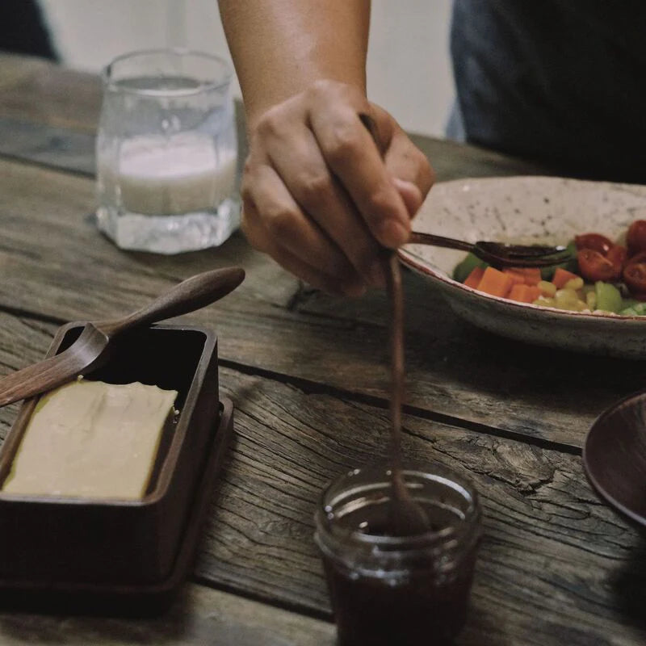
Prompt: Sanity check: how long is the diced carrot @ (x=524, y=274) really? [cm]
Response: Estimated 1.8 cm.

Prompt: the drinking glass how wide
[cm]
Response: The drinking glass: about 7.4 cm.

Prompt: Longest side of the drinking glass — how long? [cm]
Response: Estimated 10.8 cm.

